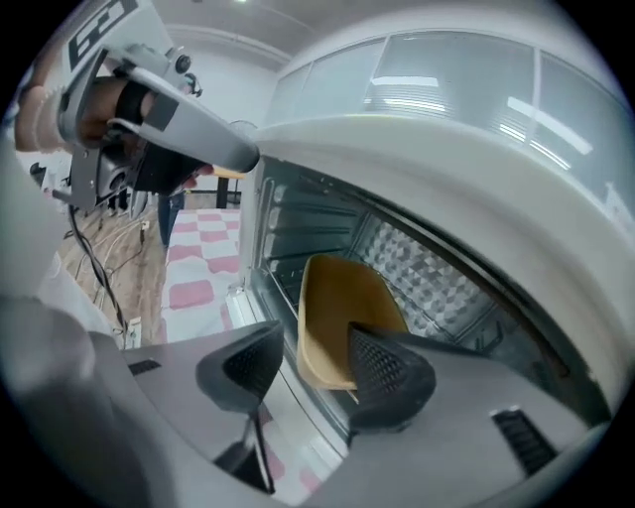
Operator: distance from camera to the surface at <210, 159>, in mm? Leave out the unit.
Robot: 70
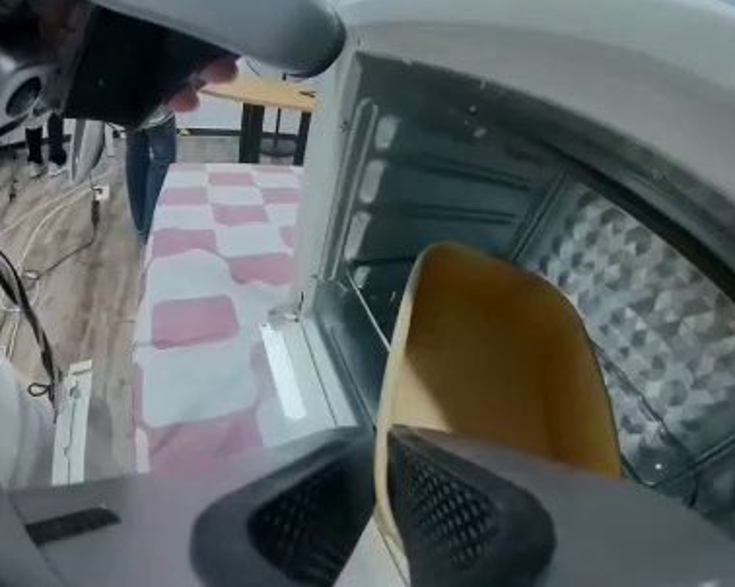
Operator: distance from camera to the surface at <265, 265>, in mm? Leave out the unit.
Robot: 351
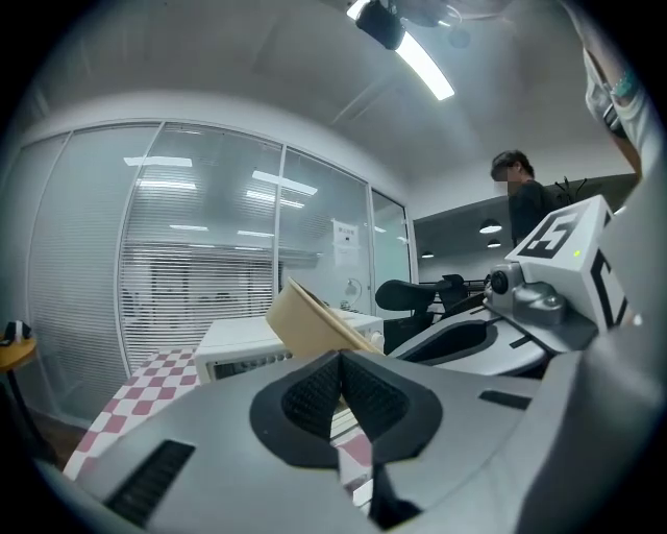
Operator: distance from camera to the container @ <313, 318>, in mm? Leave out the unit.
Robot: 123
